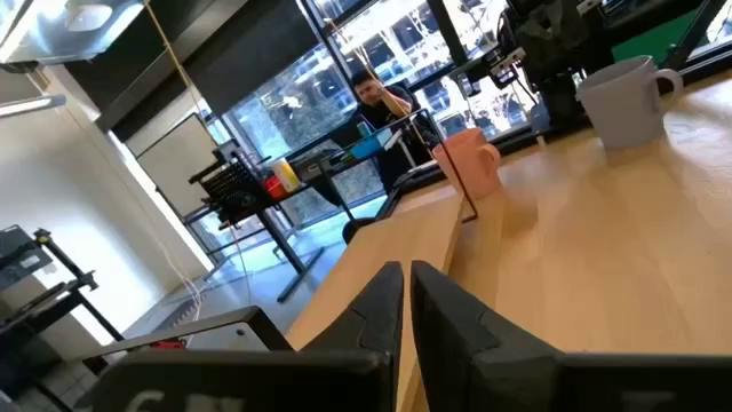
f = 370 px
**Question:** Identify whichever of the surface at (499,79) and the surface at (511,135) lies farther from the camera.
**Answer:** The surface at (511,135).

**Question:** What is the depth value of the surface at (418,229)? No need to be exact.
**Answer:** 0.53 metres.

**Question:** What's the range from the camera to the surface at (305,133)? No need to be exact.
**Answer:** 3.78 metres.

